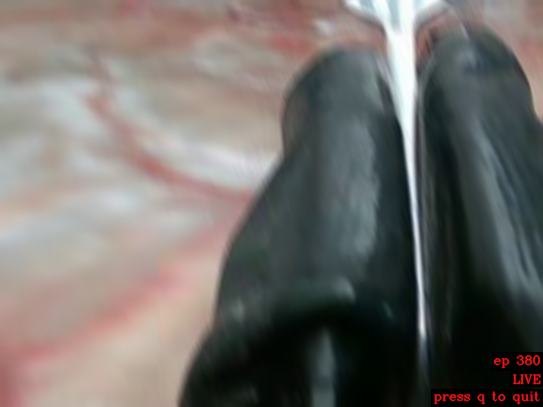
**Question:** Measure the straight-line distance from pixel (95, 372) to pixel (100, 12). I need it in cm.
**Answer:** Around 64.4 centimeters, point to point.

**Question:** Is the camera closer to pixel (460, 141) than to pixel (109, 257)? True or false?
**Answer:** True

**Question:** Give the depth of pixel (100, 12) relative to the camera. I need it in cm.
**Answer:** Around 84.3 centimeters.

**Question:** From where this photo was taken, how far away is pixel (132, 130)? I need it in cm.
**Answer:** Pixel (132, 130) sits about 49.6 centimeters away.

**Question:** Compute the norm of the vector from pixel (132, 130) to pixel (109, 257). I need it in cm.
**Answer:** Looks like 15.9 centimeters.

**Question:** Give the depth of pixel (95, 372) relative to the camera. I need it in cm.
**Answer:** I'd say 28.7 centimeters.

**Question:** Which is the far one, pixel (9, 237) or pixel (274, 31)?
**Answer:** It's pixel (274, 31).

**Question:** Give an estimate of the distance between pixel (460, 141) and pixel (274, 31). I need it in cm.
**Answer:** roughly 70.2 centimeters

